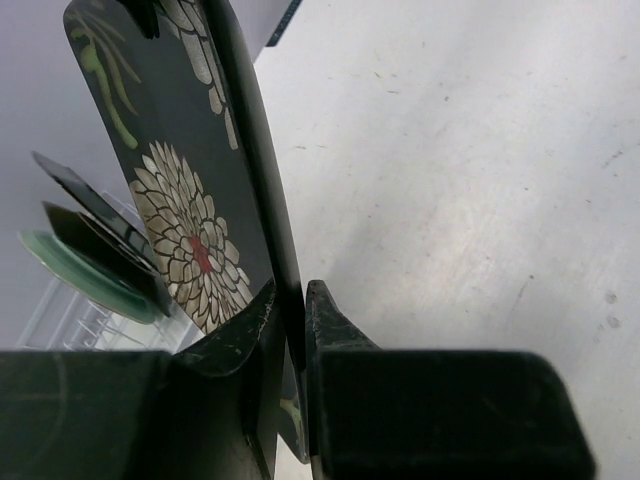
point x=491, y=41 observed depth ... 15.0 in
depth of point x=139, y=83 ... 7.5 in
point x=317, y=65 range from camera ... 21.7 in
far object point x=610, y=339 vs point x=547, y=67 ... Point x=547, y=67
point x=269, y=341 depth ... 3.4 in
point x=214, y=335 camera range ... 3.5 in
